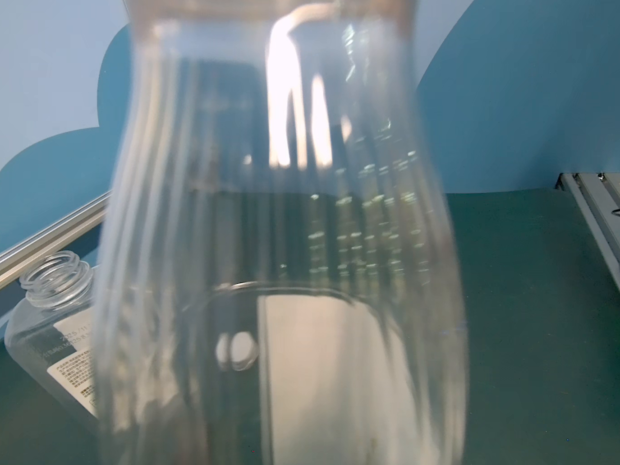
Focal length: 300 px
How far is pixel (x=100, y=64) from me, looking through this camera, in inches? Approximately 20 inches
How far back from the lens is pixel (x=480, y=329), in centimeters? Approximately 29 centimeters
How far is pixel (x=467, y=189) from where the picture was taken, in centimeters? Approximately 52 centimeters
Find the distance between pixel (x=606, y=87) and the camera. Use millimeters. Approximately 423 millimeters
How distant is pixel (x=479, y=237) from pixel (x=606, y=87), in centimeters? Approximately 24 centimeters
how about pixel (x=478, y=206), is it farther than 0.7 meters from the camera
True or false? False
